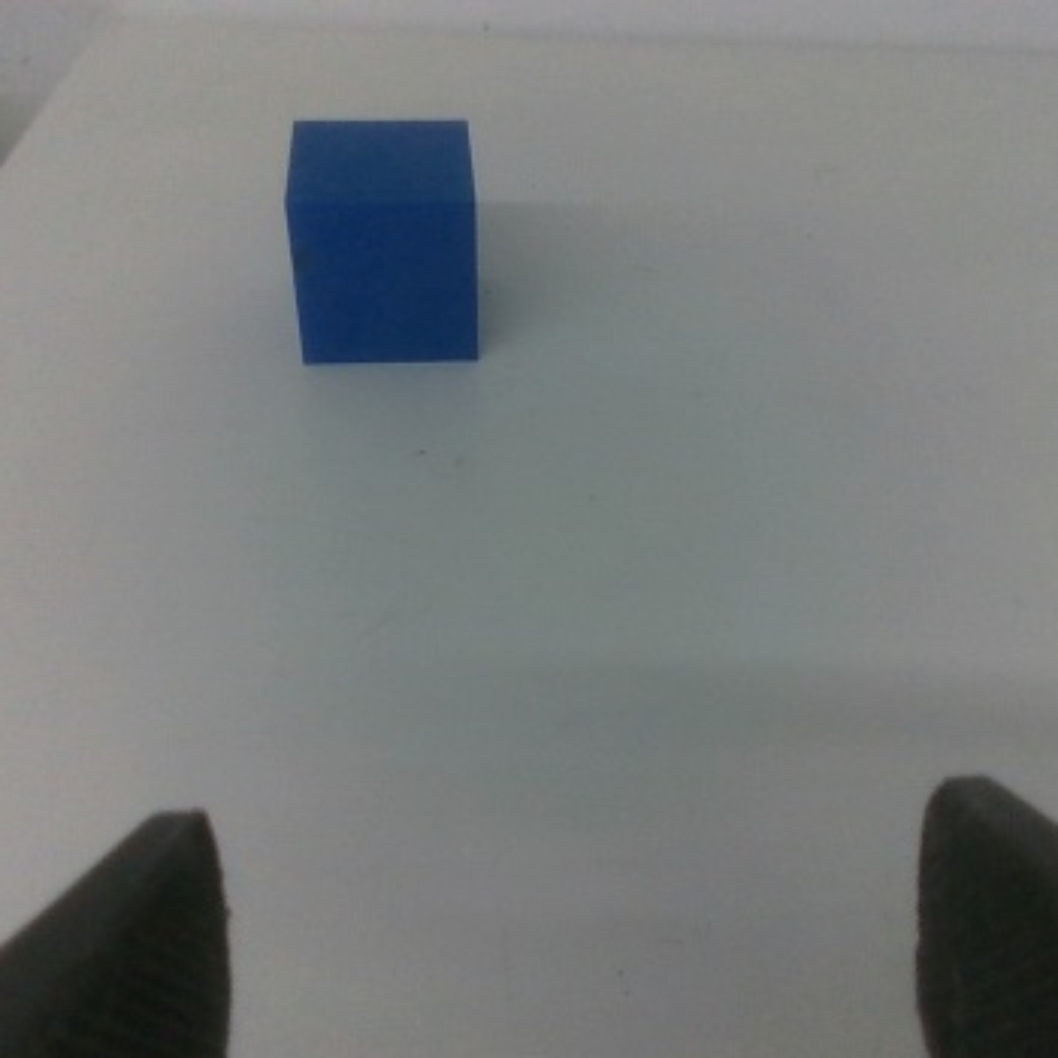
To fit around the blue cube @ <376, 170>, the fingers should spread 5.0 cm.
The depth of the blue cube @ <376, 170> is 37.4 cm.
